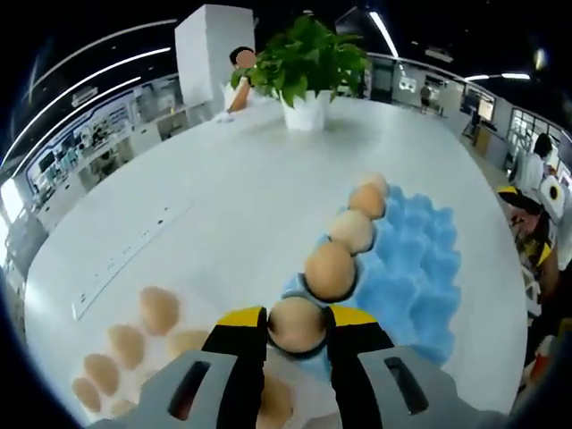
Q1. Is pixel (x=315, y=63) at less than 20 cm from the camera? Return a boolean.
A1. false

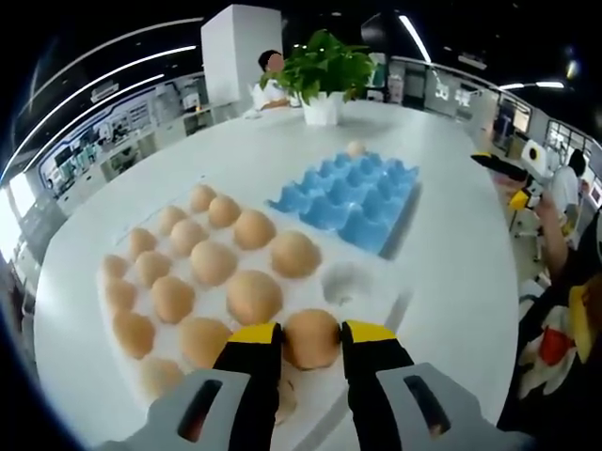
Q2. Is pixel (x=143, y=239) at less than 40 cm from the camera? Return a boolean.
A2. true

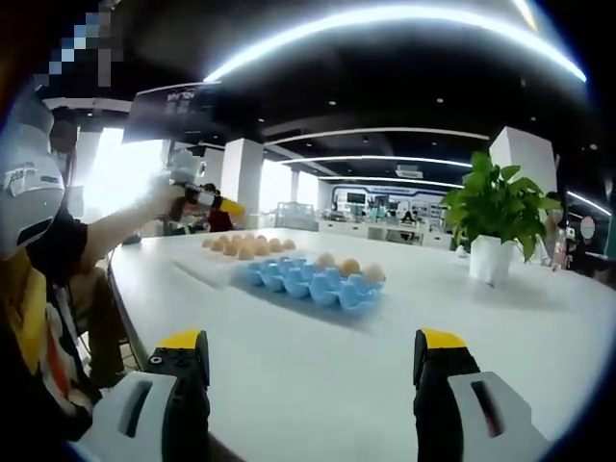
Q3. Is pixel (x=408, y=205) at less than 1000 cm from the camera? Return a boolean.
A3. true

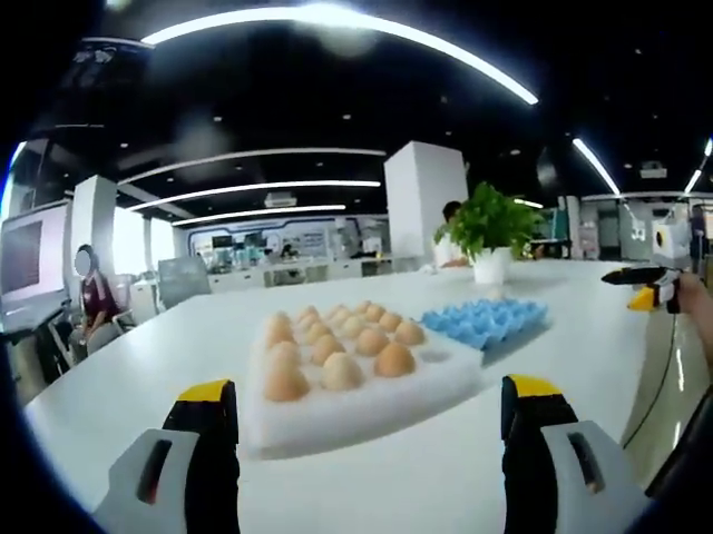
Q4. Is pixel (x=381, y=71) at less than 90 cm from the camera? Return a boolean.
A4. false

